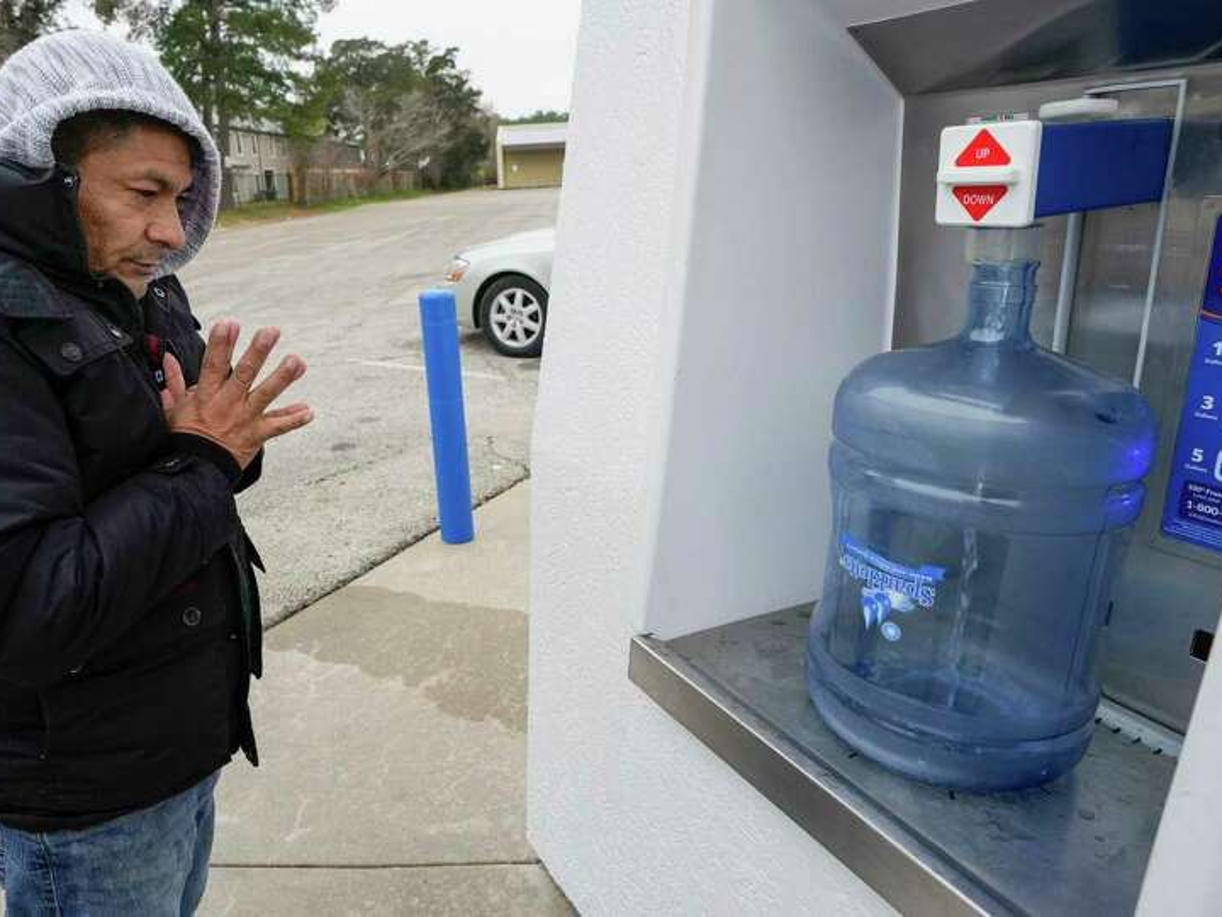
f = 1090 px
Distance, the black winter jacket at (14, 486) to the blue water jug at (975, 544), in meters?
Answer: 0.897 meters
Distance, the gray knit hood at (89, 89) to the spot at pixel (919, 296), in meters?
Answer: 0.878 meters
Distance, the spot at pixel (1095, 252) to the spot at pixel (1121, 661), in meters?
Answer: 0.399 meters
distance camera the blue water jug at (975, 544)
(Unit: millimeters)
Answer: 1068 millimeters
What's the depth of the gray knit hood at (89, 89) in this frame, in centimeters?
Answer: 102.7 centimeters
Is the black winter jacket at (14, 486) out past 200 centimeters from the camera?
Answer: No
